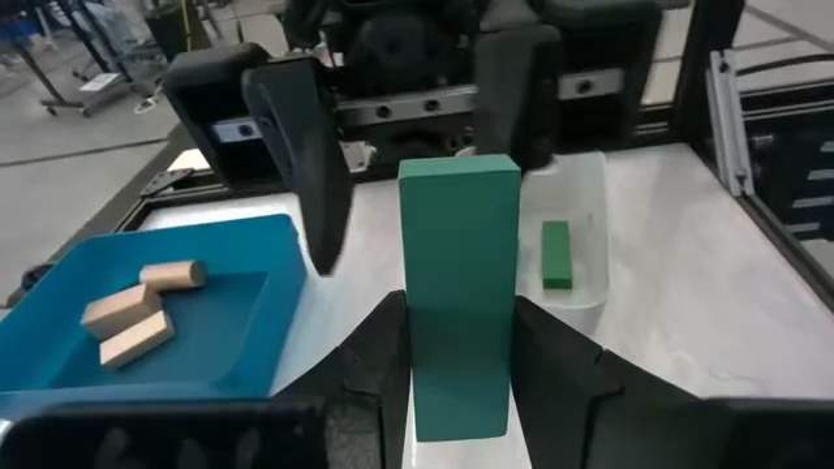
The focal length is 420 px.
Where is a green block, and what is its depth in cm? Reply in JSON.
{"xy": [459, 190], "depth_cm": 8.6}
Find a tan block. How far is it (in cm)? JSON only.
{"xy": [143, 338], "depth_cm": 39.7}
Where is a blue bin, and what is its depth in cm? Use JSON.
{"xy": [206, 352], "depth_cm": 39.3}
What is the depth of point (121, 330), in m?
0.42
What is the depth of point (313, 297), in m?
0.42
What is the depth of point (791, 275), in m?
0.34
